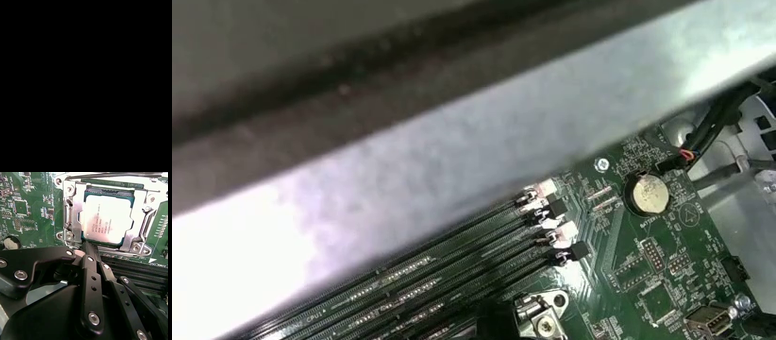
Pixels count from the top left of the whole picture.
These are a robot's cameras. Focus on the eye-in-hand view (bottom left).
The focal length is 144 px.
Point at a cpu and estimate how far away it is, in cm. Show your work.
Position in the image: (108, 219)
Endpoints: (84, 216), (132, 222)
Size in pixels = √((132 − 84)² + (222 − 216)²) = 48 px
Real size ≈ 4.4 cm
Distance = focal length × real size ÷ size in pixels = 144 × 4.4 ÷ 48 = 13.2 cm
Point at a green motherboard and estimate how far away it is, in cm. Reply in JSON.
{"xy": [25, 208], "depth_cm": 15.7}
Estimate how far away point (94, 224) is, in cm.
13.9
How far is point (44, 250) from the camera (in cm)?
10.3
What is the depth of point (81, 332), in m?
0.062
